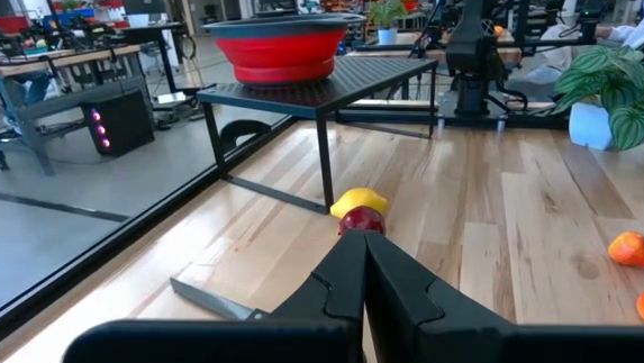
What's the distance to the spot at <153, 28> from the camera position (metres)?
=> About 3.50m from the camera.
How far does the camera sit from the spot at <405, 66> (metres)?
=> About 0.57m.
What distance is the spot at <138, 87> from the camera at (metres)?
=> Its depth is about 3.56m.
